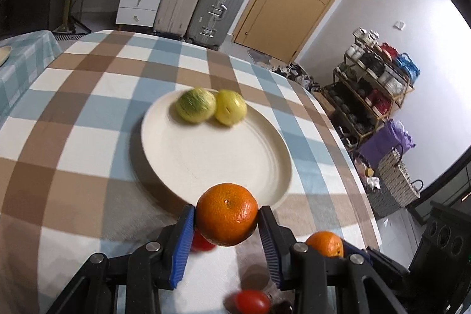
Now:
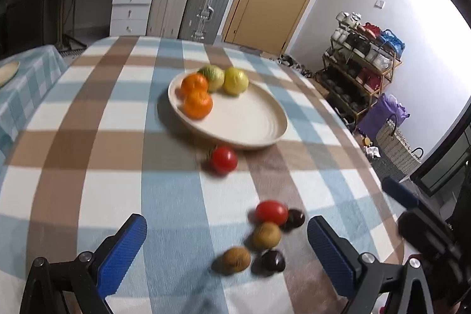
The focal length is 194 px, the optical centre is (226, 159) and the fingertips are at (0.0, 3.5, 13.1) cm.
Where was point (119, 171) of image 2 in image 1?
[76, 235]
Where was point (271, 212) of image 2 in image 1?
[249, 306]
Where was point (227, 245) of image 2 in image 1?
out of view
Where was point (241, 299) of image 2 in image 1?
out of view
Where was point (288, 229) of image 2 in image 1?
out of view
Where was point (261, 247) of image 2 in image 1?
out of view
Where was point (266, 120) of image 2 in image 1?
[266, 163]
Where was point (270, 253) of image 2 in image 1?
out of view
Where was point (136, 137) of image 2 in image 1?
[98, 187]
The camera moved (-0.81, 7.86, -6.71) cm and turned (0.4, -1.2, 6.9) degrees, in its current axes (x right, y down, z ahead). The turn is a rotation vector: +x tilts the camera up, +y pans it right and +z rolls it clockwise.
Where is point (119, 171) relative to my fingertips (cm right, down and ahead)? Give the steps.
Match in image 1: (76, 235)
Lens distortion: too large to triangulate
Depth ≈ 20.8 cm
Right of the camera ≈ -12.9 cm
Down from the camera ≈ 1.4 cm
From the fingertips = (right, down, depth) - fingertips = (-12.9, 1.4, 20.8) - (0.0, 3.5, 13.1) = (-12.9, -2.1, 7.7) cm
Between the fingers? no
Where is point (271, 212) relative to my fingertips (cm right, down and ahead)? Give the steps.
Match in image 1: (249, 306)
Lens distortion: too large to triangulate
Depth ≈ 21.0 cm
Right of the camera ≈ 5.0 cm
Down from the camera ≈ 6.0 cm
From the fingertips = (right, down, depth) - fingertips = (5.0, 6.0, 21.0) - (0.0, 3.5, 13.1) = (5.0, 2.5, 7.9) cm
Between the fingers? no
